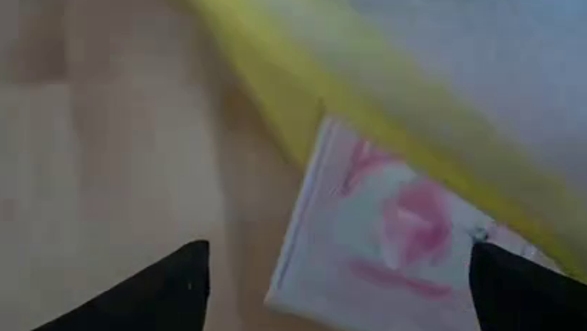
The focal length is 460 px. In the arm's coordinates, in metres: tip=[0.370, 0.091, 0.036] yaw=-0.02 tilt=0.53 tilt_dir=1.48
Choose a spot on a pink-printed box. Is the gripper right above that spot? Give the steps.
Pink-printed box: at (385, 231)
Where the gripper would land: (324, 262)
Offset right in the image ≈ 0.018 m
Offset up in the image ≈ 0.008 m
Image right, in the arm's axes = (cos(yaw), sin(yaw)) = (cos(-0.02), sin(-0.02)) = (1.000, -0.020)
Image up, in the arm's axes = (-sin(yaw), cos(yaw)) = (0.020, 1.000)
Move = offset right · image right + offset up · image up = 0.018 · (1.000, -0.020) + 0.008 · (0.020, 1.000) = (0.018, 0.008) m
Target = tip + move = (0.370, 0.091) + (0.018, 0.008) = (0.388, 0.099) m
Distance to move = √(0.018² + 0.008²) = 0.01970 m
Lined up (within 0.02 m)? 0.01970 < 0.02, so yes
